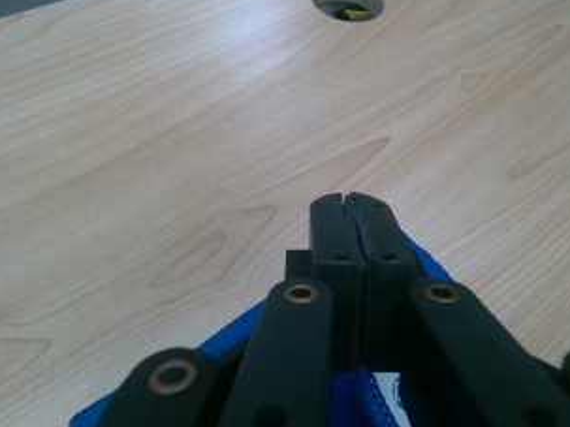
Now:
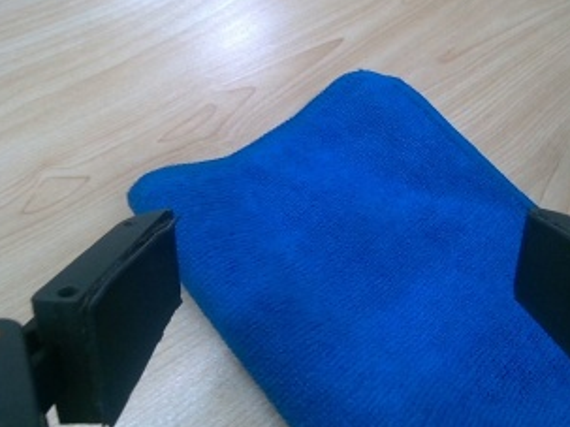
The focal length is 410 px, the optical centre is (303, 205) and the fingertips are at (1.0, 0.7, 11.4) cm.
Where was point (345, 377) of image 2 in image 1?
out of view
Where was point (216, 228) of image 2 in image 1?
out of view
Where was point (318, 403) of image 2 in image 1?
out of view
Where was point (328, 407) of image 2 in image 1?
out of view
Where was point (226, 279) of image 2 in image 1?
out of view
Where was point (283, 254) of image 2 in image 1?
out of view
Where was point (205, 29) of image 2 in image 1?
[221, 114]
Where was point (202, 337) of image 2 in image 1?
out of view
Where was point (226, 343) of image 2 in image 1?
out of view
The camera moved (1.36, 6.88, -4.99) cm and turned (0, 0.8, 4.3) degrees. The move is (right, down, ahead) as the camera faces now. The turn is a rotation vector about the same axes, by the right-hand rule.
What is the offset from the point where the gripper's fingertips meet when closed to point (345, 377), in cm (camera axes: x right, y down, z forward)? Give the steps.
Same point in image 1: out of view, so can't triangulate
Estimated depth ≈ 14.4 cm
Right of the camera = (x - centre x) · depth / focal length = (345 - 303) · 14.4 / 410 = 1.5 cm
Down from the camera = (y - centre y) · depth / focal length = (377 - 205) · 14.4 / 410 = 6.0 cm
From the fingertips = (right, down, depth) - fingertips = (1.5, 6.0, 14.4) - (1.0, 0.7, 11.4) = (0.5, 5.3, 3.0) cm
Between the fingers? no
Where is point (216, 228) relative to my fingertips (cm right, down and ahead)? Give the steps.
Same point in image 1: out of view, so can't triangulate
Estimated depth ≈ 16.8 cm
Right of the camera = (x - centre x) · depth / focal length = (216 - 303) · 16.8 / 410 = -3.6 cm
Down from the camera = (y - centre y) · depth / focal length = (228 - 205) · 16.8 / 410 = 0.9 cm
From the fingertips = (right, down, depth) - fingertips = (-3.6, 0.9, 16.8) - (1.0, 0.7, 11.4) = (-4.6, 0.2, 5.4) cm
Between the fingers? no
